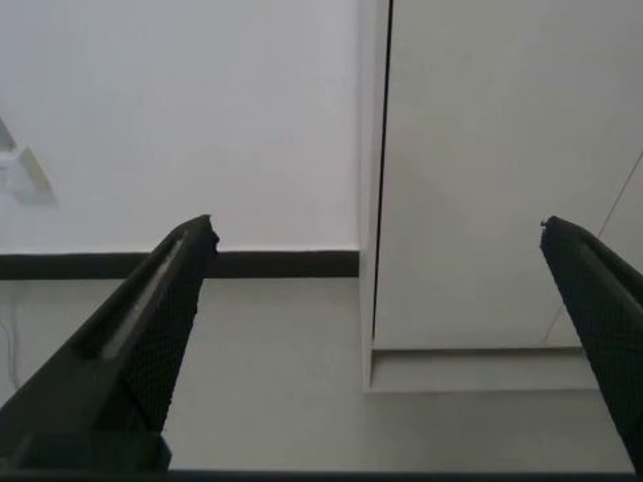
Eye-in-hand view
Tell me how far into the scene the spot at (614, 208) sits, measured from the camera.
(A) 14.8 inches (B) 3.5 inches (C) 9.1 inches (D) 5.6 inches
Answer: (A) 14.8 inches
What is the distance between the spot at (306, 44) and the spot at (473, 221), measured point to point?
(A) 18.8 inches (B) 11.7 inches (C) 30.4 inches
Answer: (B) 11.7 inches
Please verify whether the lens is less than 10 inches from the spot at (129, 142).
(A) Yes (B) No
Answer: (B) No
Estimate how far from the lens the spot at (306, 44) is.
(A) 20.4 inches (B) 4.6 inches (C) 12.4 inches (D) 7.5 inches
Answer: (A) 20.4 inches
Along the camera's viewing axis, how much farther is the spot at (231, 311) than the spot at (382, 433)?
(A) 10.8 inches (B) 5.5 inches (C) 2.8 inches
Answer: (B) 5.5 inches
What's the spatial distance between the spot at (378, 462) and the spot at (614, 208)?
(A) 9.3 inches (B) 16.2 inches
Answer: (B) 16.2 inches
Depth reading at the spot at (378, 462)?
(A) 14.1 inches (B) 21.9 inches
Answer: (B) 21.9 inches
